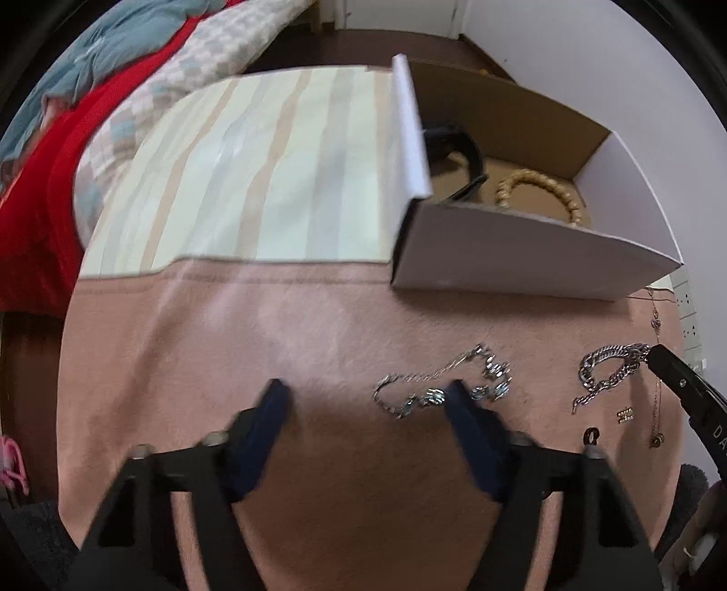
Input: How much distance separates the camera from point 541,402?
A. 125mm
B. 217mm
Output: A. 125mm
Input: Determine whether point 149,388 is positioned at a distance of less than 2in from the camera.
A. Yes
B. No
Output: B. No
